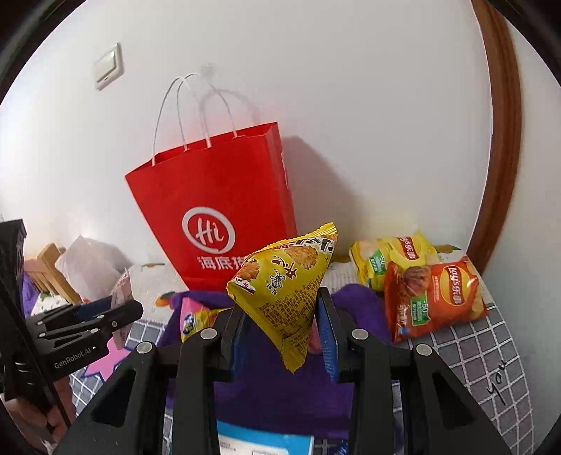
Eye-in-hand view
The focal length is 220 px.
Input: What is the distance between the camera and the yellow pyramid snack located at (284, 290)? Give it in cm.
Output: ~9 cm
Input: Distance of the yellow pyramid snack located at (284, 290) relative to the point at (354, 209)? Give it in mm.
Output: ~346 mm
